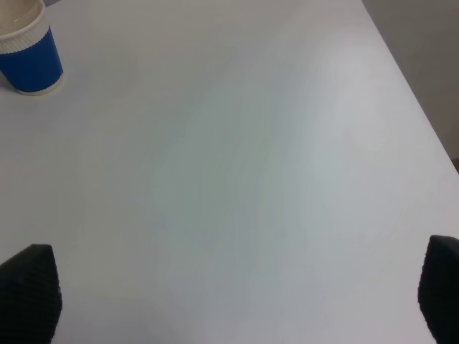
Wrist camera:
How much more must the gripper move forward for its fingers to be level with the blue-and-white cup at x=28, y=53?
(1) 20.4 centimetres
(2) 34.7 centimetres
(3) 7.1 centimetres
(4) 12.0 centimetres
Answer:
(2)
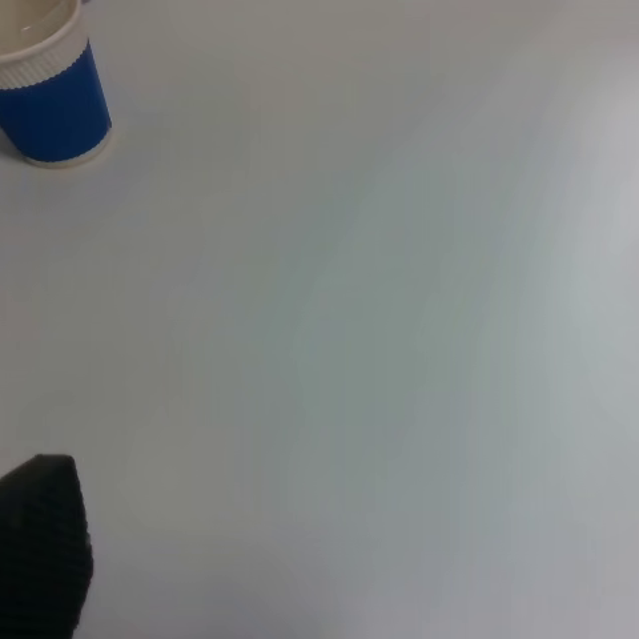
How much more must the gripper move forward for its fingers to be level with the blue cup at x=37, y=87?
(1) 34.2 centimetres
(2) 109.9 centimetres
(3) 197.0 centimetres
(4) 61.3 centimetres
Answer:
(1)
